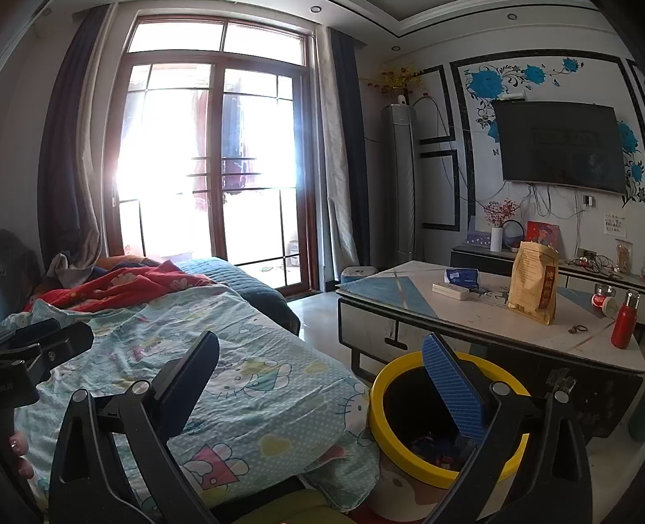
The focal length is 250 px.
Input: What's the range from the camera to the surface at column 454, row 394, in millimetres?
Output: 74mm
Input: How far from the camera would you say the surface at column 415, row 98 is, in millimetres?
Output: 2202mm
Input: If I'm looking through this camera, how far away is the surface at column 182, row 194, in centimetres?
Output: 160.9cm
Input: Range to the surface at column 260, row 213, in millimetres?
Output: 2040mm
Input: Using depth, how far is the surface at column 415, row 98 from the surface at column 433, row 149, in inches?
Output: 25.5in
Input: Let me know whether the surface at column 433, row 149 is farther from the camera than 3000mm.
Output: no
